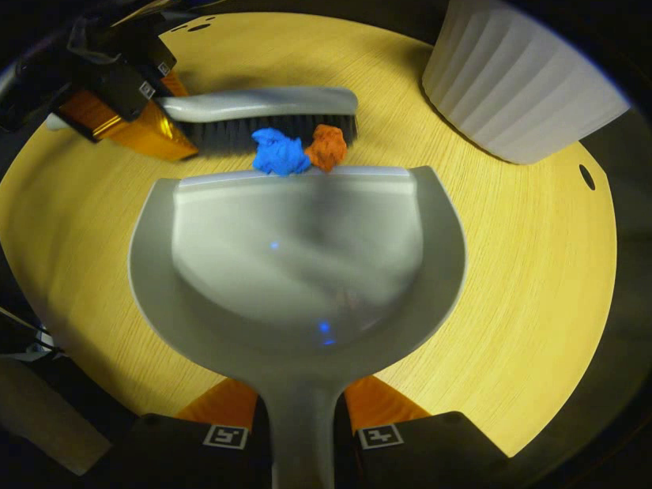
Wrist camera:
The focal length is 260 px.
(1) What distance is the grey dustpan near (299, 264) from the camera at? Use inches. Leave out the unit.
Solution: 6.8
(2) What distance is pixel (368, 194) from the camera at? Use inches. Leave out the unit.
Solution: 7.3
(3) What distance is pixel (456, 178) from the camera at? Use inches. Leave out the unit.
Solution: 9.2
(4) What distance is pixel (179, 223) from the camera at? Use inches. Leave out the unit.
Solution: 6.7
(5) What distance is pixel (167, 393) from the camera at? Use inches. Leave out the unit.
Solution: 6.3
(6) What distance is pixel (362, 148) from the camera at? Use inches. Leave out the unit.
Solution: 9.3
